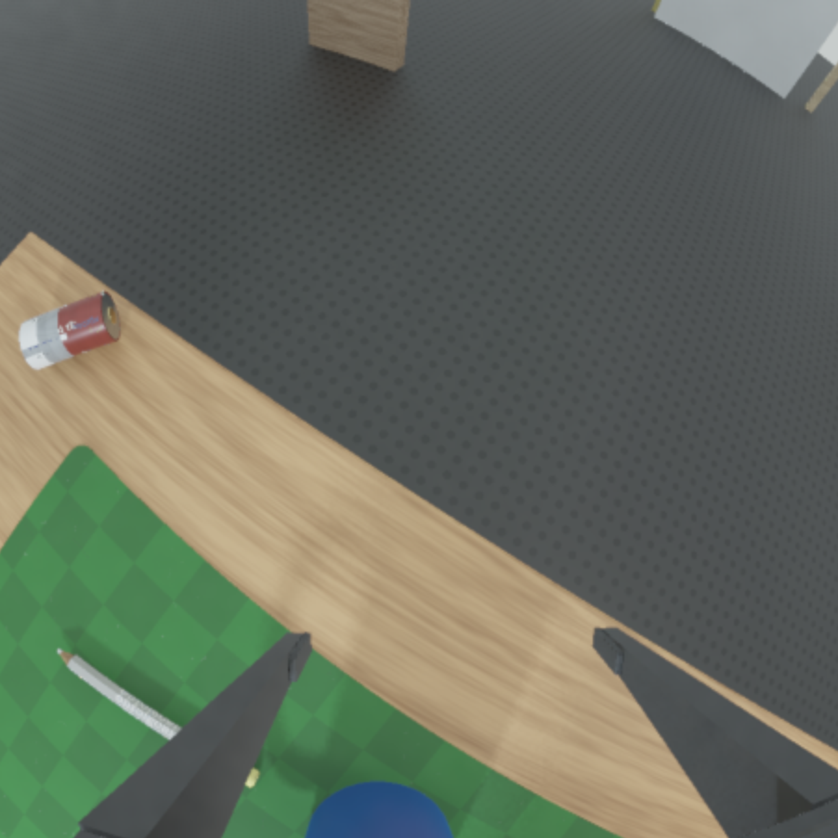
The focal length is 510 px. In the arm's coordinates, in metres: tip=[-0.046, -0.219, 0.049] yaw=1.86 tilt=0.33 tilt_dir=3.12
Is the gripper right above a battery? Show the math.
Battery: at (69, 329)
Where the gripper would land: (420, 625)
Error right in the picture ≈ -0.212 m
Error up in the picture ≈ 0.154 m
Picture right, in the arm's axes = (cos(yaw), sin(yaw)) = (cos(1.86), sin(1.86)) = (-0.285, 0.958)
Picture up, in the arm's axes = (-sin(yaw), cos(yaw)) = (-0.958, -0.285)
Move = error right × picture right + error up × picture up = -0.212 × (-0.285, 0.958) + 0.154 × (-0.958, -0.285) = (-0.087, -0.247) m
New position = tip + move = (-0.046, -0.219) + (-0.087, -0.247) = (-0.133, -0.466) m
Length of the move = √((-0.087)² + (-0.247)²) = 0.262 m
Lined up (within 0.02 m)? 0.262 ≥ 0.02, so no
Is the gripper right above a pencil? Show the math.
Pencil: at (127, 701)
Where the gripper would land: (420, 625)
Error right in the picture ≈ -0.155 m
Error up in the picture ≈ -0.050 m
Picture right, in the arm's axes = (cos(yaw), sin(yaw)) = (cos(1.86), sin(1.86)) = (-0.285, 0.958)
Picture up, in the arm's axes = (-sin(yaw), cos(yaw)) = (-0.958, -0.285)
Move = error right × picture right + error up × picture up = -0.155 × (-0.285, 0.958) + (-0.050) × (-0.958, -0.285) = (0.092, -0.134) m
New position = tip + move = (-0.046, -0.219) + (0.092, -0.134) = (0.046, -0.353) m
Length of the move = √(0.092² + (-0.134)²) = 0.163 m
Lined up (within 0.02 m)? 0.163 ≥ 0.02, so no
